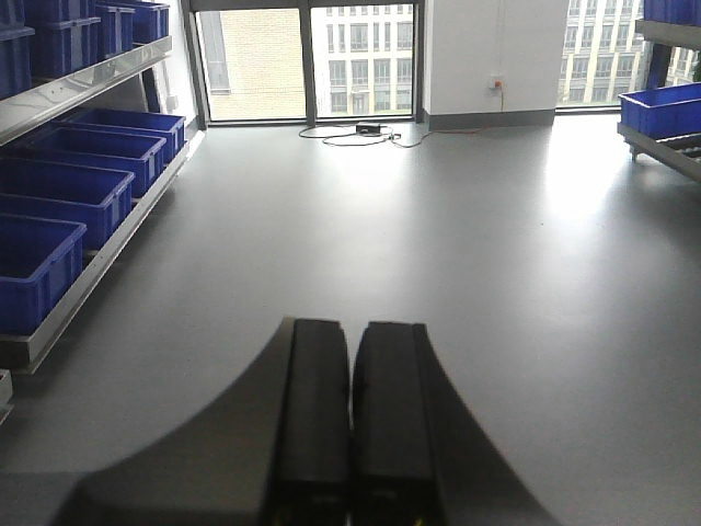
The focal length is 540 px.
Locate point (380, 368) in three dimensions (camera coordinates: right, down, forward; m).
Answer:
(0.008, 0.025, 0.102)

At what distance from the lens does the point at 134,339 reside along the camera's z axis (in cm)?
167.4

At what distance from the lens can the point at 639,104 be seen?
2.754 metres

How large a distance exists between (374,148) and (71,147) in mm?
1793

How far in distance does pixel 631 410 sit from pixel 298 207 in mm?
1692

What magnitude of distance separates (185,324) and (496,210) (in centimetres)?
148.5

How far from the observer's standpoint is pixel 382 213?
8.296 ft

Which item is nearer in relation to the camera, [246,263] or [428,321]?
[428,321]

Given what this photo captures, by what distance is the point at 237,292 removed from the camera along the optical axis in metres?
1.916

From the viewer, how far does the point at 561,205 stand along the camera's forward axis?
8.267 feet

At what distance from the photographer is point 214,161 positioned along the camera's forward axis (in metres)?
3.401

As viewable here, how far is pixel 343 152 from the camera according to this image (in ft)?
11.341

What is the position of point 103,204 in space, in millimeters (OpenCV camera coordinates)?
(-761, -107, 1736)

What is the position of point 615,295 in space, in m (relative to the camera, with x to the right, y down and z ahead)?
(0.910, 0.191, 1.800)

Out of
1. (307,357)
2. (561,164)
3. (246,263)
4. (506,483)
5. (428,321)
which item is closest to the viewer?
(506,483)

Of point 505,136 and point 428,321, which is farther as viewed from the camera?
point 505,136

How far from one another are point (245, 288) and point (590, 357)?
3.715 feet

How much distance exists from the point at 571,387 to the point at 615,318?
0.395 meters

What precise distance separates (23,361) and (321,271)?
101.5 cm

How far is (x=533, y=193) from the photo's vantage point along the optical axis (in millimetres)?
2667

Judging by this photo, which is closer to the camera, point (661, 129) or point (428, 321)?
point (428, 321)

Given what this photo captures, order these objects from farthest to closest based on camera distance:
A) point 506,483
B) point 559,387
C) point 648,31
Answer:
point 648,31 > point 559,387 > point 506,483

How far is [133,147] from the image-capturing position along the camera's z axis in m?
2.453
